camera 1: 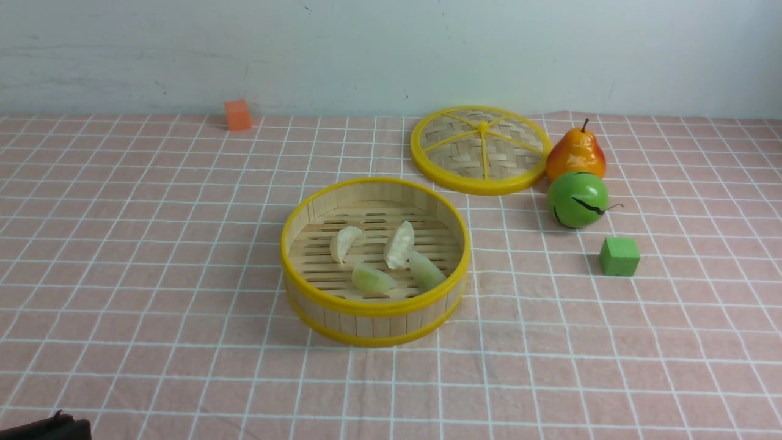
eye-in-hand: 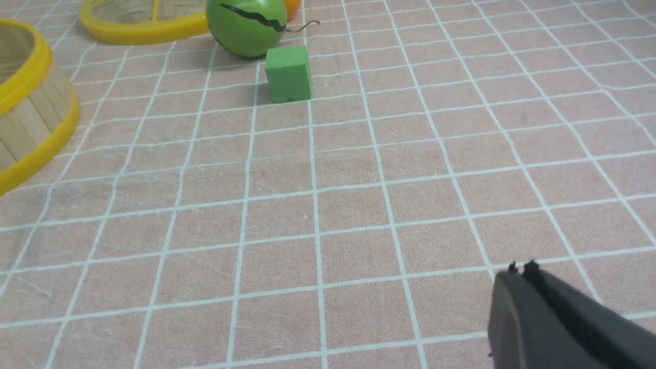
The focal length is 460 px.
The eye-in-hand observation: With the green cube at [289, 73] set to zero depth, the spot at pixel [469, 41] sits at 7.0 cm.
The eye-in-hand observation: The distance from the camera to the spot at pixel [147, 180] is 34.8 cm.
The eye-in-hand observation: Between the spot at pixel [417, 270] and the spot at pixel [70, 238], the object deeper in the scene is the spot at pixel [70, 238].
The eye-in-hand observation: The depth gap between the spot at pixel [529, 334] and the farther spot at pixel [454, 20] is 40.9 cm.
